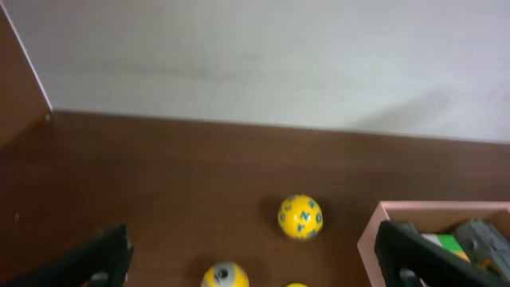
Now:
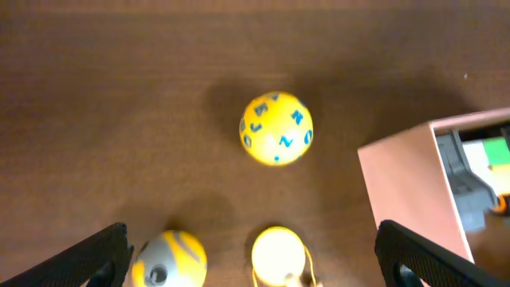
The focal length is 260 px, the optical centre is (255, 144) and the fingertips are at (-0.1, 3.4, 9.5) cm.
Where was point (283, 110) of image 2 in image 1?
[303, 199]
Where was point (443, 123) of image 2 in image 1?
[391, 204]
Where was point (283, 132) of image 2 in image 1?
[303, 210]
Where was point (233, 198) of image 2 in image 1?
[270, 263]
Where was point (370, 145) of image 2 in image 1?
[362, 235]
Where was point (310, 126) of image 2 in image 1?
[319, 212]
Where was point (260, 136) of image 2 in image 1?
[290, 214]
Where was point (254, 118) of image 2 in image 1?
[287, 203]
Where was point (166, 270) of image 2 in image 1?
[228, 272]
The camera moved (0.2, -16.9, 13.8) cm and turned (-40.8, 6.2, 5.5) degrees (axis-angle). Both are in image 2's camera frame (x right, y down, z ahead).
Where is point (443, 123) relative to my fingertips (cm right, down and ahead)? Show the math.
In image 1: (391, 204)
Lens distortion: small
With the camera's turn undone = (391, 204) rotated by (40.8, -6.2, -5.5) degrees = (365, -5)
Parallax in y = -5 - 123 = -128 px
Pixels from centre = -5 - 144 = -149 px
Depth = (focal length · move down - pixels from centre · move ahead) / parallax = (260 · (-16.9) - (-149) · 13.8) / (-128) = (-4394 - (-2056.2)) / (-128) = -2337.8 / (-128) = 18.3 cm
Right of the camera = (x - centre x) · depth / focal length = (443 - 255) · 18.3 / 260 = 13.2 cm
Down from the camera = (y - centre y) · depth / focal length = (123 - 144) · 18.3 / 260 = -1.5 cm
From the fingertips = (right, down, depth) - fingertips = (13.2, -1.5, 18.3) - (-0.1, 3.4, 9.5) = (13.3, -4.9, 8.8) cm
If I closed now, would that point be between the fingertips? no
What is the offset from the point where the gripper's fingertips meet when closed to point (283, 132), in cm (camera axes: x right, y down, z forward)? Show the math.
In image 1: (303, 210)
Lens distortion: small
With the camera's turn undone = (303, 210) rotated by (40.8, -6.2, -5.5) degrees = (273, 10)
Parallax in y = 10 - 132 = -122 px
Pixels from centre = 10 - 144 = -134 px
Depth = (focal length · move down - pixels from centre · move ahead) / parallax = (260 · (-16.9) - (-134) · 13.8) / (-122) = (-4394 - (-1849.2)) / (-122) = -2544.8 / (-122) = 20.9 cm
Right of the camera = (x - centre x) · depth / focal length = (283 - 255) · 20.9 / 260 = 2.3 cm
Down from the camera = (y - centre y) · depth / focal length = (132 - 144) · 20.9 / 260 = -1.0 cm
From the fingertips = (right, down, depth) - fingertips = (2.3, -1.0, 20.9) - (-0.1, 3.4, 9.5) = (2.4, -4.4, 11.4) cm
If I closed now, would that point be between the fingertips? no
